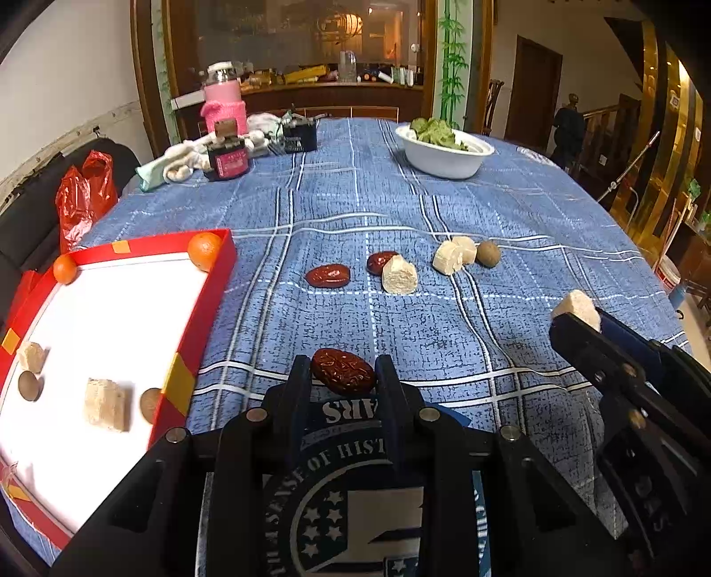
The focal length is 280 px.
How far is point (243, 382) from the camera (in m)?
0.136
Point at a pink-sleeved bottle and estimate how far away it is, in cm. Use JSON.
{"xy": [223, 100], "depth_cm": 36.6}
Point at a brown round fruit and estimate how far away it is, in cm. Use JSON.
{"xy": [488, 254], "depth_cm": 20.8}
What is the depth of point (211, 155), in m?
0.323
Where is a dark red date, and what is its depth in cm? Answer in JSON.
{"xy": [343, 371], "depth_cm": 11.4}
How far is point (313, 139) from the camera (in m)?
0.405
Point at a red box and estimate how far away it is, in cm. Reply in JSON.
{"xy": [218, 266], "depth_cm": 18.4}
